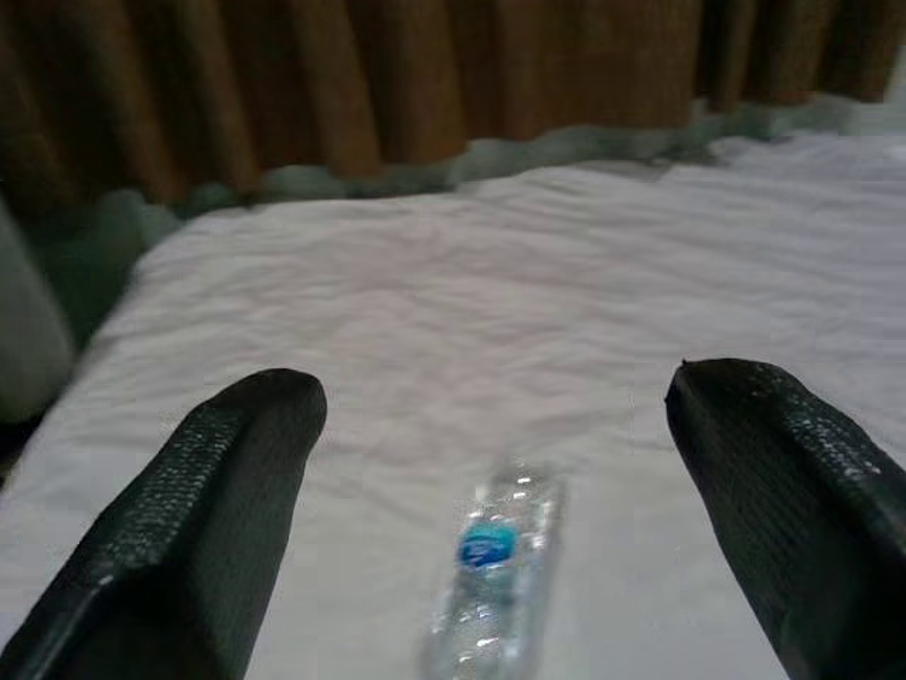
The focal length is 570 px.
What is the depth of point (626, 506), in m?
0.441
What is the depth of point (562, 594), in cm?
38.2
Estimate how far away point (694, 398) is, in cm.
9.3
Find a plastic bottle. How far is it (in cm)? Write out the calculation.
Location: (489, 619)
Edge pixels: (457, 566), (548, 583)
Size in the image = √((548 − 457)² + (583 − 566)²) = 93 px
True size ≈ 6.5 cm
Distance = focal length × true size / size in the image = 570 × 6.5 / 93 = 39.8 cm
